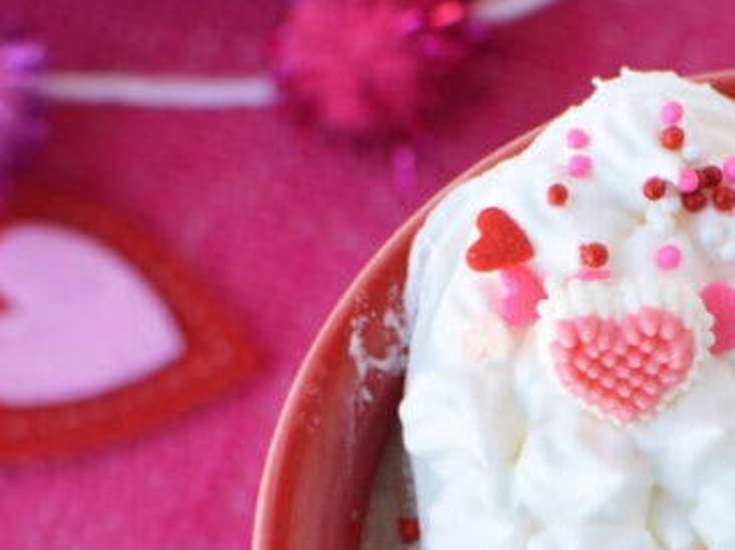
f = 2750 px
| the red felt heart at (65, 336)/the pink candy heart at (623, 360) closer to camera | The pink candy heart |
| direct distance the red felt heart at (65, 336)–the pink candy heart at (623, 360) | 4 inches |
